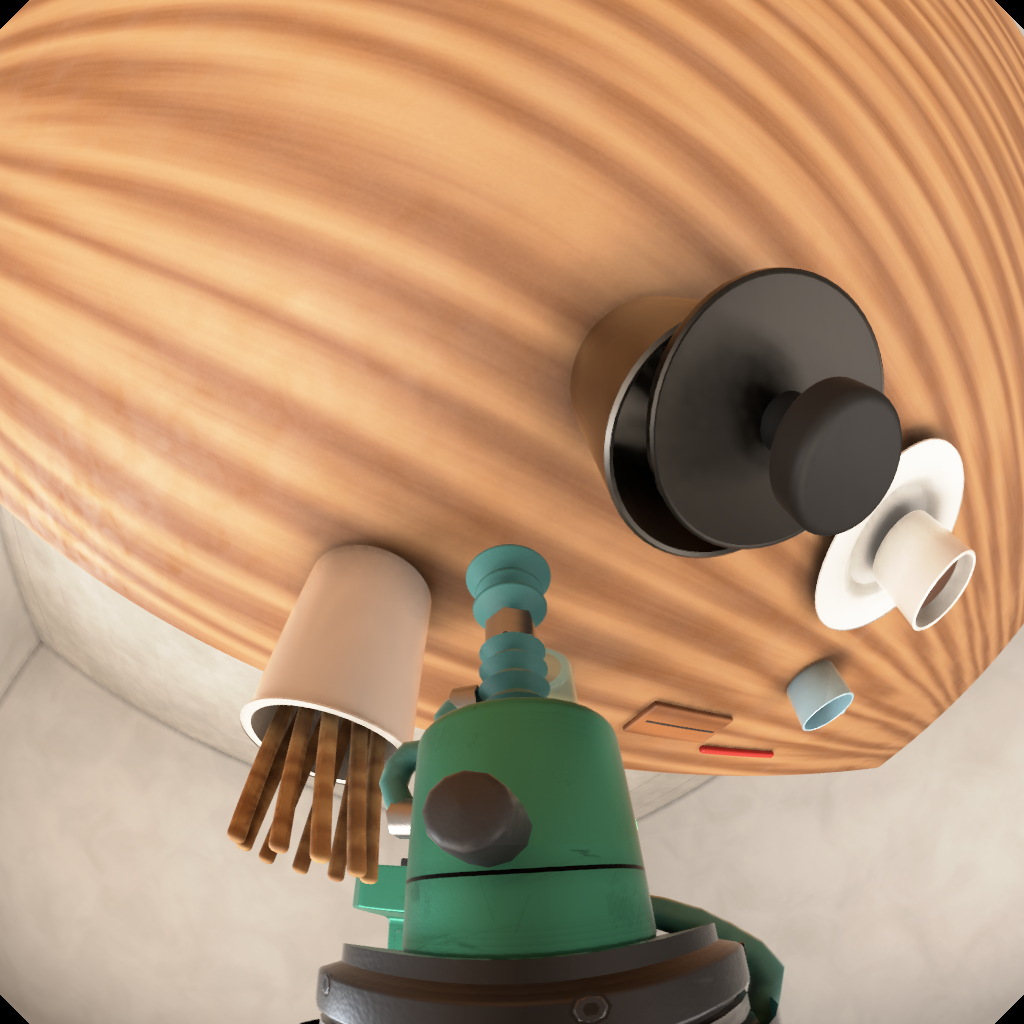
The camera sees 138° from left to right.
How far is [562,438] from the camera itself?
0.736 ft

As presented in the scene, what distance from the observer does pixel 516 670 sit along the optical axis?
3.35 inches

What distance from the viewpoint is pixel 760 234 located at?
0.164 meters

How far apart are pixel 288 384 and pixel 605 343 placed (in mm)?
163

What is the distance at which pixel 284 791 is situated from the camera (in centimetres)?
12.7

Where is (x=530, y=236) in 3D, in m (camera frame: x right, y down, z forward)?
(0.009, -0.129, 0.170)

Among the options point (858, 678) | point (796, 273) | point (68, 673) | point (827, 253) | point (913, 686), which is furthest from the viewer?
point (68, 673)

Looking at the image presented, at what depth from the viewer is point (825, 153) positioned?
0.131m

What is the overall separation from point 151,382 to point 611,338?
0.266m

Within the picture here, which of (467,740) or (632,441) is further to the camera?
(632,441)

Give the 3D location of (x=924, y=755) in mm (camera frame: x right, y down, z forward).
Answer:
(2023, 1194, 1111)

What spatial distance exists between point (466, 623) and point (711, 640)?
0.671ft

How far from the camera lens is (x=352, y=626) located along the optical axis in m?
0.195

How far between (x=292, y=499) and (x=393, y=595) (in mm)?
87

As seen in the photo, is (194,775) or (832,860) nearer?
(832,860)

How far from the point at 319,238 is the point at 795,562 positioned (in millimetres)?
380

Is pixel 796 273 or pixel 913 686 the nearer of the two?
pixel 796 273

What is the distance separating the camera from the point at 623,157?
0.485 ft

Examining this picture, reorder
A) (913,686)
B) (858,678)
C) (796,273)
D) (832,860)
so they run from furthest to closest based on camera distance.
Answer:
(832,860), (913,686), (858,678), (796,273)

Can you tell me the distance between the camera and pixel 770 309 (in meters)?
0.105

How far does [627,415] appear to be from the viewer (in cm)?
21.2

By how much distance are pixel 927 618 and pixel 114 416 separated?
0.640 meters

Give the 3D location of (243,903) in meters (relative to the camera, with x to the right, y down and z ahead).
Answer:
(-1.480, 2.159, 1.271)
